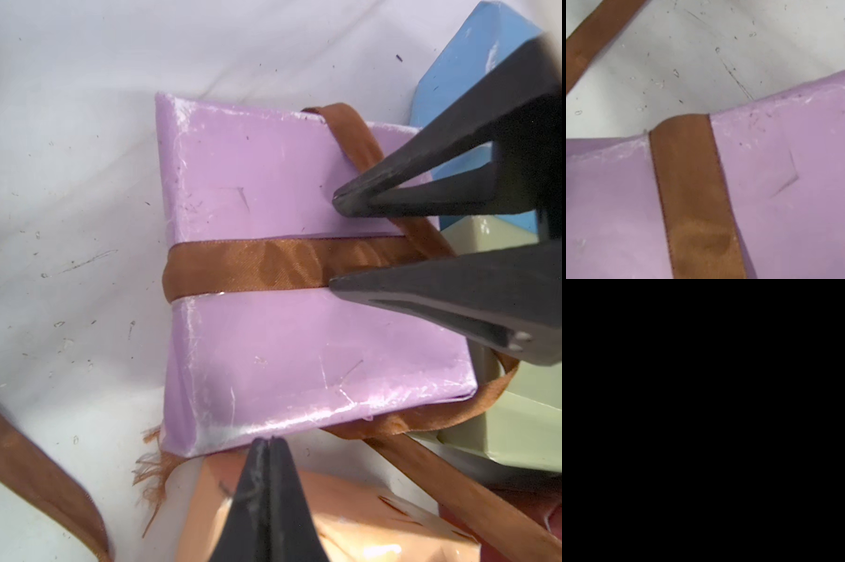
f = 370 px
Tell me how far into the scene the spot at (x=678, y=5) sits, measured from the camera. [millimetres] Answer in a sentence. The distance between the camera and the spot at (x=678, y=5) comes out to 224 millimeters.
Depth to the spot at (x=696, y=60), please. [millimetres] Answer in a sentence. The camera is separated from the spot at (x=696, y=60) by 212 millimeters.
I want to know how far the spot at (x=773, y=69) is from the camera. [millimetres] Answer in a sentence. The spot at (x=773, y=69) appears at a camera distance of 203 millimeters.
depth from camera for the spot at (x=615, y=69)
[millimetres] Tell me briefly. The spot at (x=615, y=69) is at a depth of 217 millimeters.
From the spot at (x=773, y=69), how far is the spot at (x=584, y=112)? [millimetres] Answer in a sentence. The distance separating the spot at (x=773, y=69) and the spot at (x=584, y=112) is roughly 106 millimeters.
How far back from the lens is the spot at (x=584, y=112)? [millimetres] Answer in a sentence. The camera is separated from the spot at (x=584, y=112) by 211 millimeters.
Estimate how far from the lens the spot at (x=742, y=118) is. [millimetres] Answer in a sentence. The estimated depth of the spot at (x=742, y=118) from the camera is 112 millimeters.
